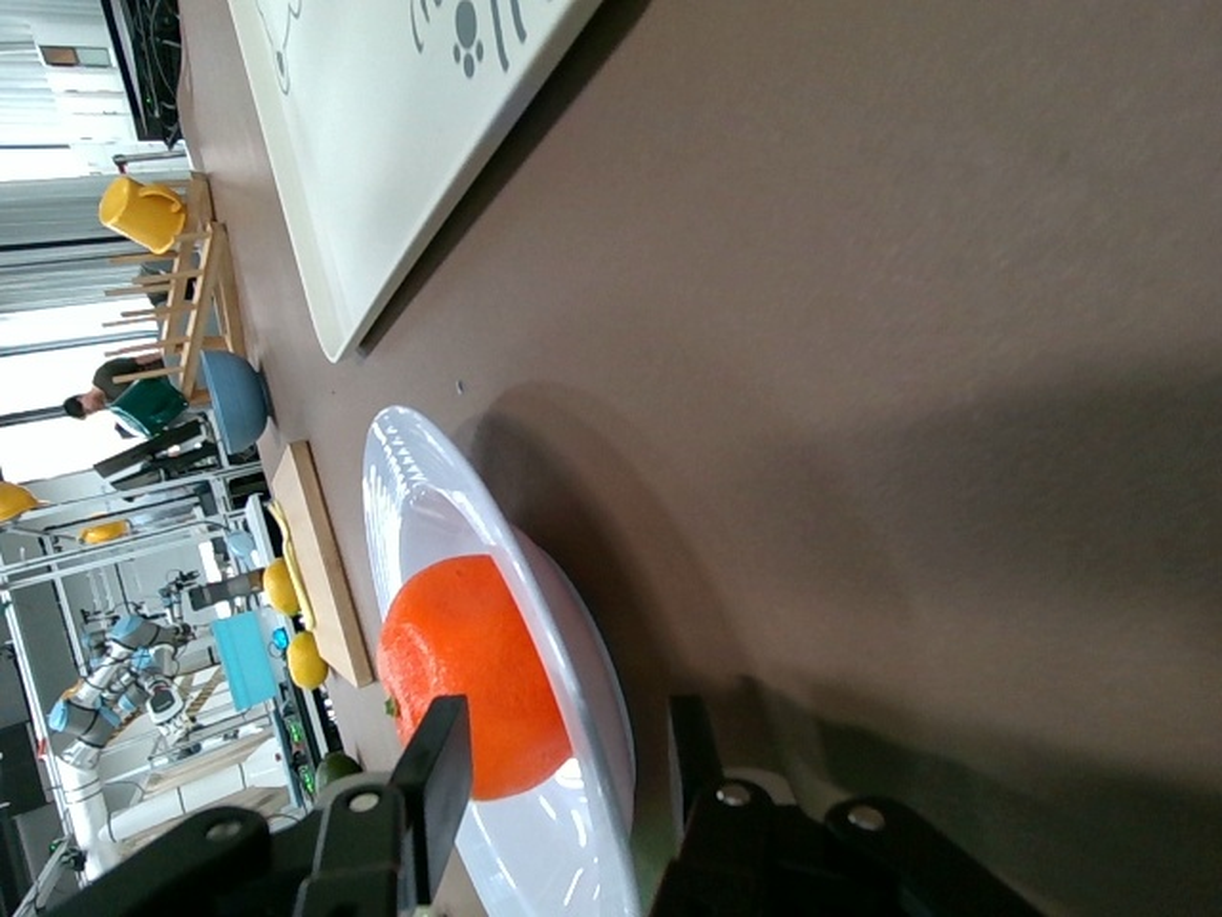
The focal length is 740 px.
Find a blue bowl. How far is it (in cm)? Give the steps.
Position in the image: (235, 383)
Endpoints: (227, 352), (251, 446)
Apparent span = sqrt((251 - 227)**2 + (446 - 352)**2) = 97 px
True span ~ 12.1 cm
Depth = focal length * true span / apparent span = 740 * 12.1 / 97 = 92.3 cm
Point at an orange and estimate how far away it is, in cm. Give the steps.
Position in the image: (455, 639)
Endpoints: (424, 572), (506, 796)
Apparent span = sqrt((506 - 424)**2 + (796 - 572)**2) = 239 px
True span ~ 7.0 cm
Depth = focal length * true span / apparent span = 740 * 7.0 / 239 = 21.7 cm
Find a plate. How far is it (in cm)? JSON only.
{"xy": [545, 851], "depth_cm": 27.9}
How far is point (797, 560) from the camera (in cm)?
14.6
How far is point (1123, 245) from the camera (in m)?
0.084
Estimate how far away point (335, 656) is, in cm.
82.4
